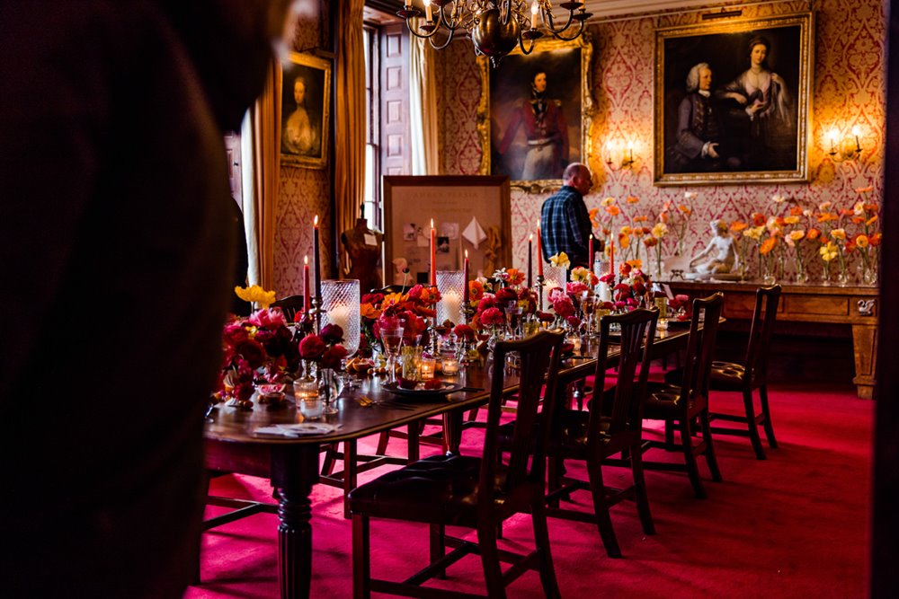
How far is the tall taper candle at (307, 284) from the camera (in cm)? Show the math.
Endpoints: (307, 255), (307, 314)
Actual size ≈ 17.5 cm
Size in pixels = 314 - 255 = 59 px
Focal length ≈ 880 px
Distance from the camera = focal length * actual size / size in pixels = 880 * 17.5 / 59 = 261.0 cm
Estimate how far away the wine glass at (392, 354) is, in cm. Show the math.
Endpoints: (390, 328), (395, 381)
Actual size ≈ 18.3 cm
Size in pixels = sqrt((395 - 390)^2 + (381 - 328)^2) = 53 px
Distance from the camera = focal length * actual size / size in pixels = 880 * 18.3 / 53 = 303.8 cm
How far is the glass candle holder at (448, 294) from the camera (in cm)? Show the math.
Endpoints: (454, 271), (454, 324)
Actual size ≈ 22.5 cm
Size in pixels = 324 - 271 = 53 px
Distance from the camera = focal length * actual size / size in pixels = 880 * 22.5 / 53 = 373.6 cm
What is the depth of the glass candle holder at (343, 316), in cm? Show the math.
Endpoints: (349, 279), (349, 356)
Actual size ≈ 24.9 cm
Size in pixels = 356 - 279 = 77 px
Distance from the camera = focal length * actual size / size in pixels = 880 * 24.9 / 77 = 284.6 cm
